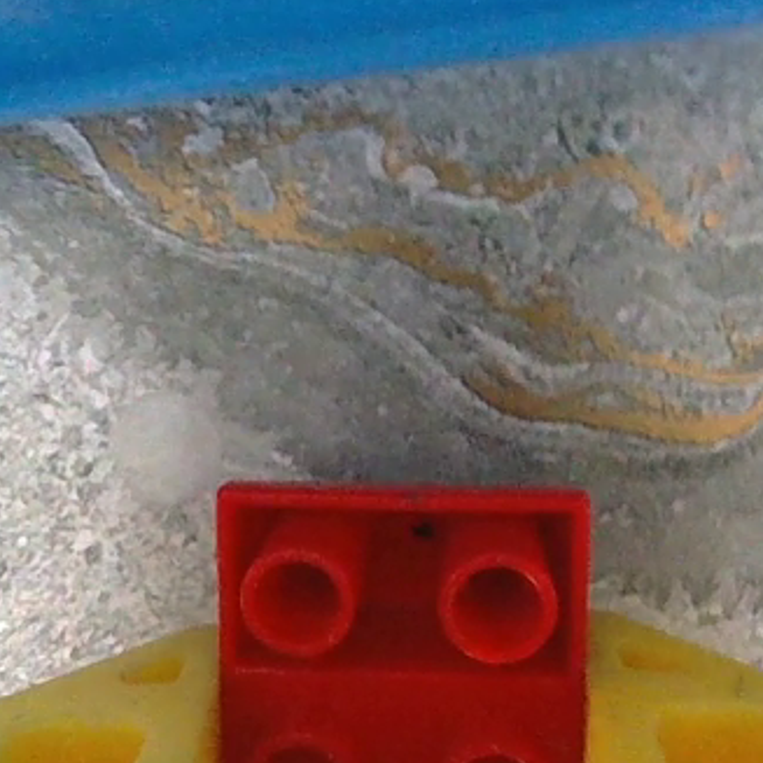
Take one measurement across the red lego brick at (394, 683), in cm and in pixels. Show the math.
Actual size ≈ 3.0 cm
Opposite edges: (222, 683), (584, 683)
Size in pixels = 584 − 222 = 362 px
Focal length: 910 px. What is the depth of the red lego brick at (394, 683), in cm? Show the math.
Depth = focal length × actual size / size in pixels = 910 × 3.0 / 362 = 7.5 cm
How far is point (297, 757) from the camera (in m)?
0.076
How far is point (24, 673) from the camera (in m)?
0.103
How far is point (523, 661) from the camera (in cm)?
7.4
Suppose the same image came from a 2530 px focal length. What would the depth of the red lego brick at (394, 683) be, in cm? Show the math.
Depth = focal length × actual size / size in pixels = 2530 × 3.0 / 362 = 21.0 cm
